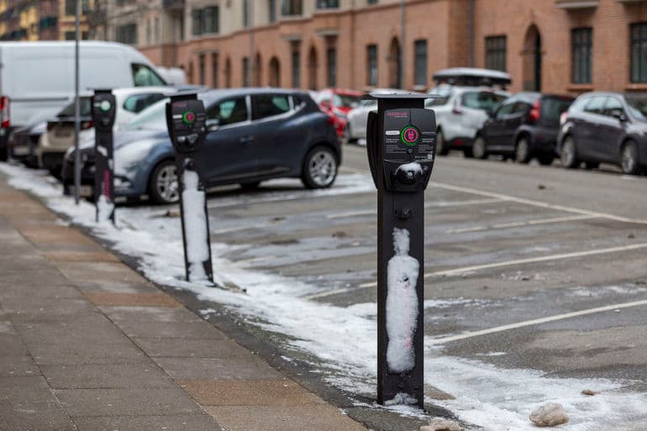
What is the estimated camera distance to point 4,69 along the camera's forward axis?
2836 cm

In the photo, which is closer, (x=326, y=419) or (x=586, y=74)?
(x=326, y=419)

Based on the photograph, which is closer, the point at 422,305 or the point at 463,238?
the point at 422,305

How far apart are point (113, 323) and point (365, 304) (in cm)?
225

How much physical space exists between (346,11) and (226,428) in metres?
51.6

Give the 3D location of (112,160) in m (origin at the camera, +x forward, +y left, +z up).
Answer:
(15.45, 2.40, 0.63)

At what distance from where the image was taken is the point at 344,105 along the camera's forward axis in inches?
1686

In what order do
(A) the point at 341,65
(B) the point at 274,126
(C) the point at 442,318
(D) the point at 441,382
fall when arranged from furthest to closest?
1. (A) the point at 341,65
2. (B) the point at 274,126
3. (C) the point at 442,318
4. (D) the point at 441,382

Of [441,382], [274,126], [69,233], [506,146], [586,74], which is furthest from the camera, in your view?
[586,74]

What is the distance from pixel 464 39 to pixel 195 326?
38.7 m

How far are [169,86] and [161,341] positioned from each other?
1746cm

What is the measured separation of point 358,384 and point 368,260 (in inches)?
213

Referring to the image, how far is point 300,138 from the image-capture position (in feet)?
65.8

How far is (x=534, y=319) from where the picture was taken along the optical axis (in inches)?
371

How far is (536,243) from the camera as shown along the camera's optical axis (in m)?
13.5

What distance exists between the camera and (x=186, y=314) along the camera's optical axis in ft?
31.1

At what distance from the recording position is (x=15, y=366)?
7.35 meters

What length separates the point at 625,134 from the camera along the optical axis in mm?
24844

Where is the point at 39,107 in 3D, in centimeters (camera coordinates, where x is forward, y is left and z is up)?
(2825, 591, 224)

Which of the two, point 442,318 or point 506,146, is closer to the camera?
point 442,318

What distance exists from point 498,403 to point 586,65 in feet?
110

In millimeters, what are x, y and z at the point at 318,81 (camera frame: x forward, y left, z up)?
(61188, 208, 6017)

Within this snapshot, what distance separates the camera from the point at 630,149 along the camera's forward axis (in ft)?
81.1
